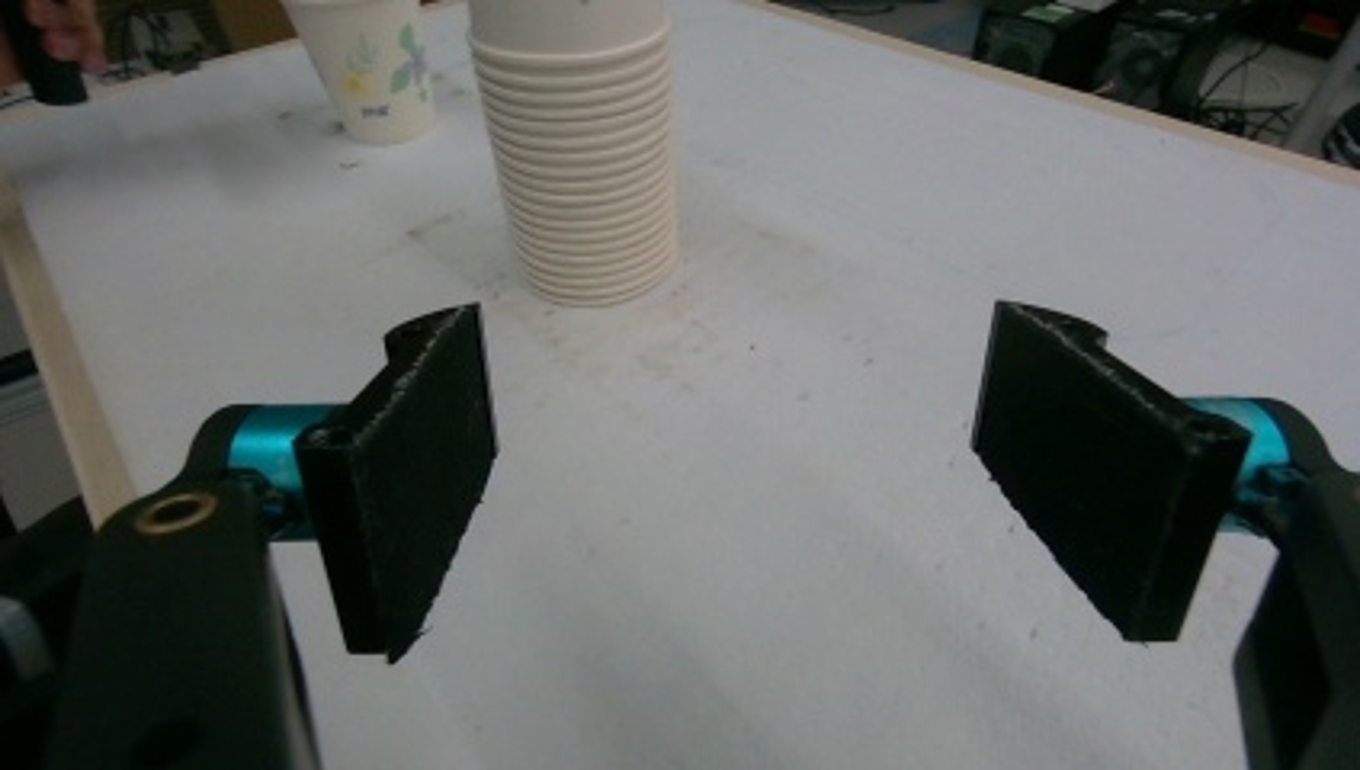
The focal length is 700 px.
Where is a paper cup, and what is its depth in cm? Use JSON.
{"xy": [360, 33], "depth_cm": 35.9}
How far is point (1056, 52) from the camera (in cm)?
137.8
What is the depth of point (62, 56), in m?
0.360
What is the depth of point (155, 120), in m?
0.440
